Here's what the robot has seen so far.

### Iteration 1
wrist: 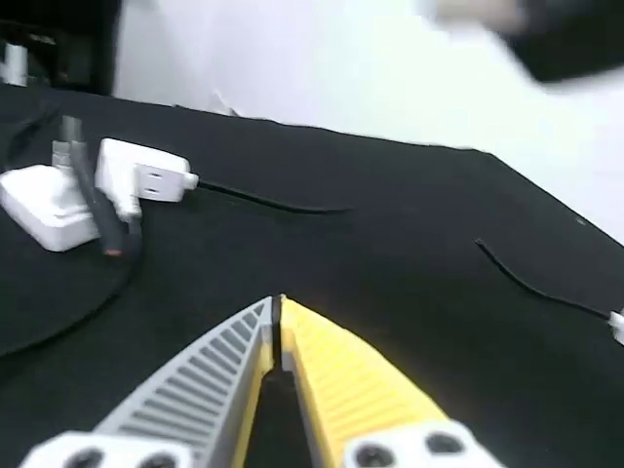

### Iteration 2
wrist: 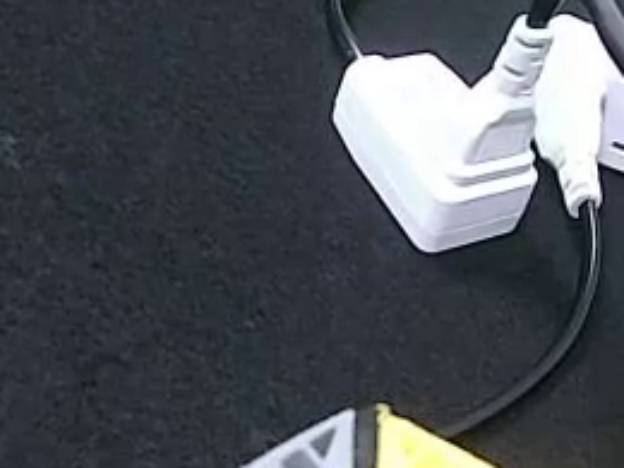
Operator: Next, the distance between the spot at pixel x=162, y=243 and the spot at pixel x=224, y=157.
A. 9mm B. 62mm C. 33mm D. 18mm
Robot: C
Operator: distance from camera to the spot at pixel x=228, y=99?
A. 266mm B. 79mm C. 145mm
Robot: A
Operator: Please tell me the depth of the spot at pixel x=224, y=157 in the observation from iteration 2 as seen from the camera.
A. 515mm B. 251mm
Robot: B
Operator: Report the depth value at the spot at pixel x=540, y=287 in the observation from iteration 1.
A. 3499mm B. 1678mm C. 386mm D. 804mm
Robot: C
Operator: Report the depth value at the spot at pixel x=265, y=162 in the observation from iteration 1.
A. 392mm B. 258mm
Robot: A
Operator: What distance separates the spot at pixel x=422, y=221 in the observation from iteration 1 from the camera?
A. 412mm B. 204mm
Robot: A
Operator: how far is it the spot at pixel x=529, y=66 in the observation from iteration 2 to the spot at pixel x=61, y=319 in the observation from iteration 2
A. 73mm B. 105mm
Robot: B
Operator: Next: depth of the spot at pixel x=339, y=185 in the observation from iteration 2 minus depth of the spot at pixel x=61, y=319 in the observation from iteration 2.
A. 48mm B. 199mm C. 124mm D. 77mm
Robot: A
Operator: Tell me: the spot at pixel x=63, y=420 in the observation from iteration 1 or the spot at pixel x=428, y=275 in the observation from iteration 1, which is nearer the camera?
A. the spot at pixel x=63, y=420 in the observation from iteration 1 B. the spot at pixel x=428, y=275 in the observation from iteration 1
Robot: A
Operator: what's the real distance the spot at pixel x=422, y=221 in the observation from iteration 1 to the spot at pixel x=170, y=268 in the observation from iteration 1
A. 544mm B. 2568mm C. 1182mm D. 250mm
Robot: D
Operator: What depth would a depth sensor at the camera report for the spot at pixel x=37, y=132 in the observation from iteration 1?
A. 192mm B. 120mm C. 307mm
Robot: C
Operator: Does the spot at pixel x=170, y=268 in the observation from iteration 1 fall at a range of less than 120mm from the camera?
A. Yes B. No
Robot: B
